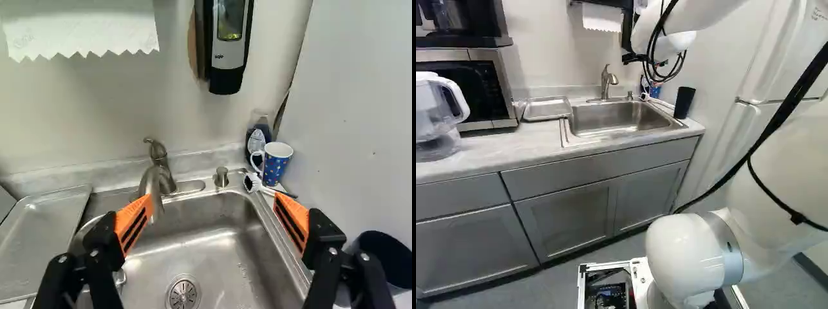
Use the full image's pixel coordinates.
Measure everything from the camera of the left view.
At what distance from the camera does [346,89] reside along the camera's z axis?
0.313 meters

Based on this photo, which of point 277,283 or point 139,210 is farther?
point 277,283

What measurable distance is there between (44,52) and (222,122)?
17.49 inches

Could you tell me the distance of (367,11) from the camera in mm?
251

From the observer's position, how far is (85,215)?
470 mm

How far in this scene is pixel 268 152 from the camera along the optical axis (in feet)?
1.574

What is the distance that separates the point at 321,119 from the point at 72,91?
0.642m

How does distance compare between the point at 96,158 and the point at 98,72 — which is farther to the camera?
the point at 96,158

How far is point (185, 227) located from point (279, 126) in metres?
0.511

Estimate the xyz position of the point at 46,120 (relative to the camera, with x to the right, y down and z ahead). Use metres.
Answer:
(-0.459, -0.112, 0.414)

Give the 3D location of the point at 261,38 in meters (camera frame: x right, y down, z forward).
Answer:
(0.135, -0.333, 0.415)

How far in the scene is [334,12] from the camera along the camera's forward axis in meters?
0.307

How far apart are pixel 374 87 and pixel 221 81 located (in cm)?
29.6

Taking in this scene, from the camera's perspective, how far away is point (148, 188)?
289 millimetres

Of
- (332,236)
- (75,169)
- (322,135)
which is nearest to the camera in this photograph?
(332,236)

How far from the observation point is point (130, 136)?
1.650 ft

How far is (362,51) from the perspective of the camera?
0.895 ft
